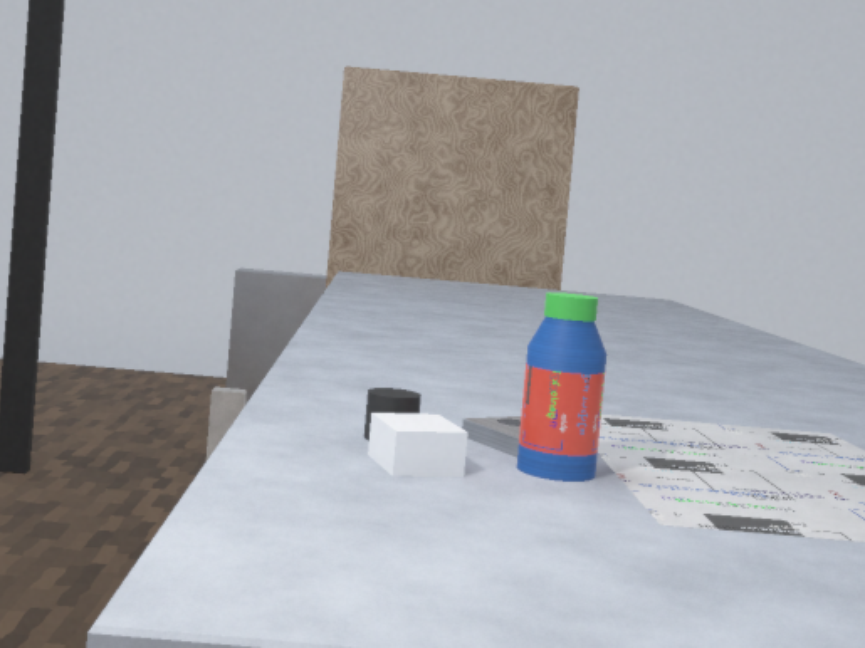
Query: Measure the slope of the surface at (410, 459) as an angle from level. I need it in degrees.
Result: 90 degrees.
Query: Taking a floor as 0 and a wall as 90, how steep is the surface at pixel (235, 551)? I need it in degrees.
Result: 0 degrees.
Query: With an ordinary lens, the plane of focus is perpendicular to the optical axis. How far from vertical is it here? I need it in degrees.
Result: 6 degrees.
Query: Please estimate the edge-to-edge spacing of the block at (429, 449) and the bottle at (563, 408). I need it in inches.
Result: 1.6 in.
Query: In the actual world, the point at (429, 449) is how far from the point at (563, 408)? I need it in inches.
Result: 3.2 in.
